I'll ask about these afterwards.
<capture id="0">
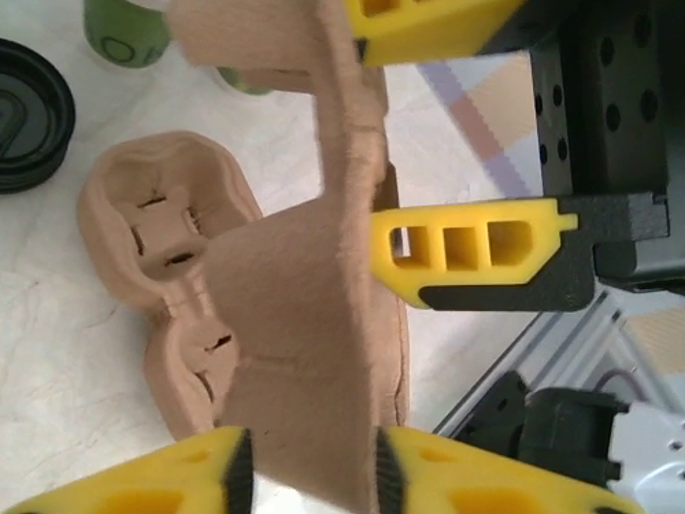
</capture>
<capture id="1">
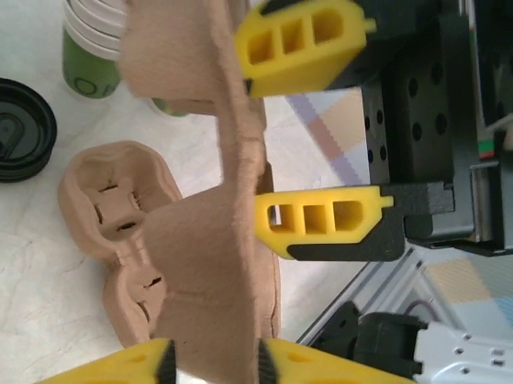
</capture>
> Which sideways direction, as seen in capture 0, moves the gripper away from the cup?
right
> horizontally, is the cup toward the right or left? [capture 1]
left
